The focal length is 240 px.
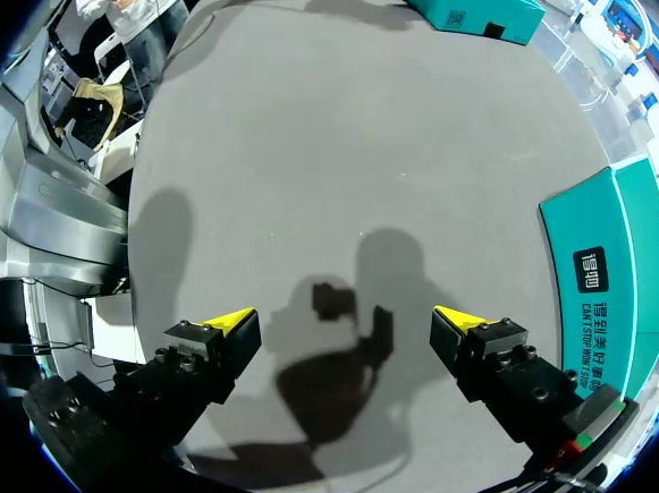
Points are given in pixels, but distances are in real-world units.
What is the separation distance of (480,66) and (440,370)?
0.50 m

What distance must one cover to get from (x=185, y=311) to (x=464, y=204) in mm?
371

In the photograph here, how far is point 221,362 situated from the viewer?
0.239ft

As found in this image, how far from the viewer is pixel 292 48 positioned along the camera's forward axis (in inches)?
12.36

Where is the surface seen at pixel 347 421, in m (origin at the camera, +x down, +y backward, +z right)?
(0.207, -0.228, 0.017)

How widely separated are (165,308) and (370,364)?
27.1 centimetres

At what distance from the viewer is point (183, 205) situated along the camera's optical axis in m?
0.28

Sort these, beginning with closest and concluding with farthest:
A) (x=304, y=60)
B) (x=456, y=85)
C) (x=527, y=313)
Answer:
(x=527, y=313)
(x=456, y=85)
(x=304, y=60)

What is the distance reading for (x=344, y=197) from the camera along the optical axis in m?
0.27

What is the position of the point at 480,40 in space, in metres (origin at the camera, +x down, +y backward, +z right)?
(-0.439, -0.292, 0.320)

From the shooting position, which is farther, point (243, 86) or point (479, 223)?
point (243, 86)

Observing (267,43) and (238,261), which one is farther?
(267,43)

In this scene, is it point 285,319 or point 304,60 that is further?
point 304,60

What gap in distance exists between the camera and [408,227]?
0.836ft

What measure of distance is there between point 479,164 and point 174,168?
0.43m

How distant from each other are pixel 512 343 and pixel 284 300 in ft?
0.74

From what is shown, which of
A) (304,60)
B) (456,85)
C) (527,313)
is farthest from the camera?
(304,60)

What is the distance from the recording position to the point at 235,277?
263 millimetres

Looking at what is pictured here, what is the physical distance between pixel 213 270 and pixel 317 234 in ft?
0.44

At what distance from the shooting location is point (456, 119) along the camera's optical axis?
10.58 inches

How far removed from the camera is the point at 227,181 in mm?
282

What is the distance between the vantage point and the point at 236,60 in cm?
32.1

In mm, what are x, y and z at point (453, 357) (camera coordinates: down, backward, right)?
(47, -82, 49)
